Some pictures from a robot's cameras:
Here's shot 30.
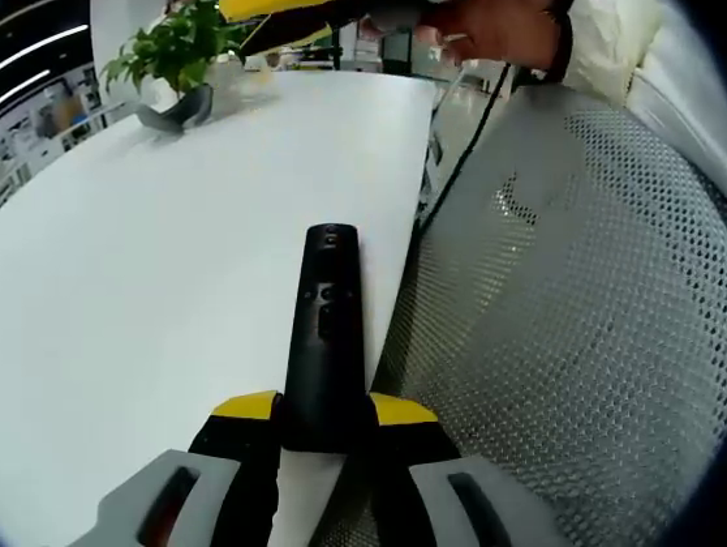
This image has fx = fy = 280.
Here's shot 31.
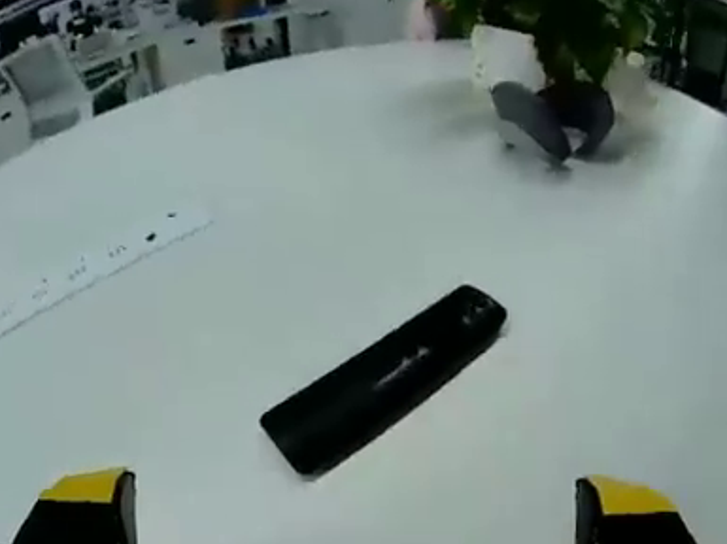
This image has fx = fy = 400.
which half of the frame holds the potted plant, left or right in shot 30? left
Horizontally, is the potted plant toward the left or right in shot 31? right
